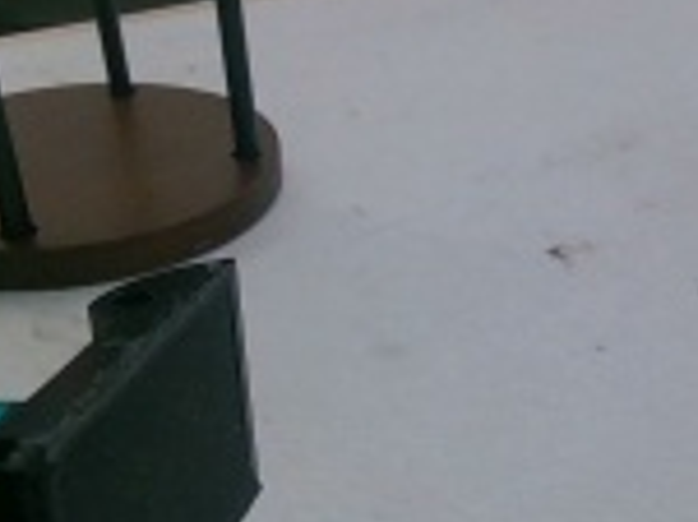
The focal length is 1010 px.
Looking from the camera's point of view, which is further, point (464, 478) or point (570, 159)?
point (570, 159)

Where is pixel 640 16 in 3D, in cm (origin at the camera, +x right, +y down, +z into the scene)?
(13.1, -11.0, 43.9)

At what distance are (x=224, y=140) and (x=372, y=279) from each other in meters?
0.075

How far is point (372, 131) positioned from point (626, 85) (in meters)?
0.102

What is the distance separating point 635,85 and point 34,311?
0.739ft

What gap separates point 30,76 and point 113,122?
0.082m

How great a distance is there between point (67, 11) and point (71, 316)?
96.2cm

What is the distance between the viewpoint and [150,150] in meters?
0.295

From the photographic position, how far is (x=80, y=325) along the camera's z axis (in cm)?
23.7

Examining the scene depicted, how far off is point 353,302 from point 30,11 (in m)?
0.988

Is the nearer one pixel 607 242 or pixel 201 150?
pixel 607 242

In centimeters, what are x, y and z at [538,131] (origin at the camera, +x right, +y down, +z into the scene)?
(6.3, -4.3, 32.7)

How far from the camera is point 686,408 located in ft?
0.650

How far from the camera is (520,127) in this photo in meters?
0.329

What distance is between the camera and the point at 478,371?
21.4 cm

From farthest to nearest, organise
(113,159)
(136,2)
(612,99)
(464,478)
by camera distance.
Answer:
(136,2) → (612,99) → (113,159) → (464,478)

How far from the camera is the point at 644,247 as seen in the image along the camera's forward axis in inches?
10.15

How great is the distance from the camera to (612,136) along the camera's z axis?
12.72 inches

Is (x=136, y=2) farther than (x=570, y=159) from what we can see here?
Yes

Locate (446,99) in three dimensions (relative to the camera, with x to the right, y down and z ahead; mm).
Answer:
(35, -56, 352)

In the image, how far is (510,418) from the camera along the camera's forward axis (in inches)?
7.87

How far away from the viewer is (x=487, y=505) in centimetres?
17.8

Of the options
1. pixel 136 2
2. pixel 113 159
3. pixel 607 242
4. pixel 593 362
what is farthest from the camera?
pixel 136 2
